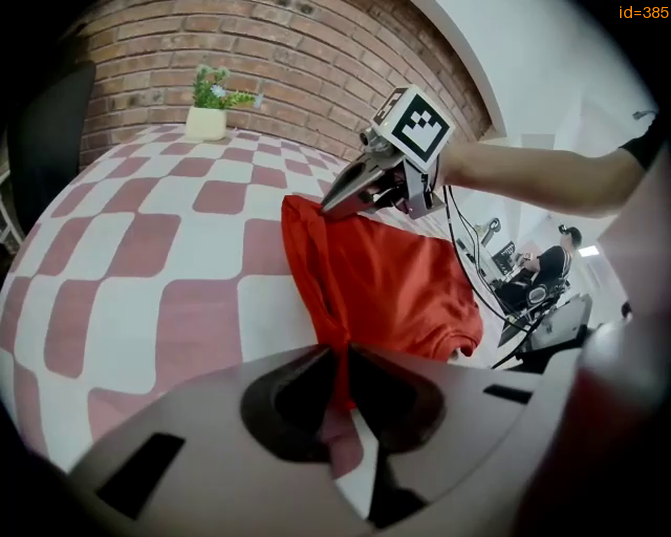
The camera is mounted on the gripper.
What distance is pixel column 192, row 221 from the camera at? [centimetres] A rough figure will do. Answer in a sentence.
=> It's 13 centimetres away.
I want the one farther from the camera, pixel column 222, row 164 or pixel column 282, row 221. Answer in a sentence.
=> That's pixel column 222, row 164.
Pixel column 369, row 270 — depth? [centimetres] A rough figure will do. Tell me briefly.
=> 17 centimetres, roughly.
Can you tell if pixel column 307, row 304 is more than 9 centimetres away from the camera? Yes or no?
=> Yes
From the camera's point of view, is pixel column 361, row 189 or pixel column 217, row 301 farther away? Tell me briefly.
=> Pixel column 361, row 189, I'd say.
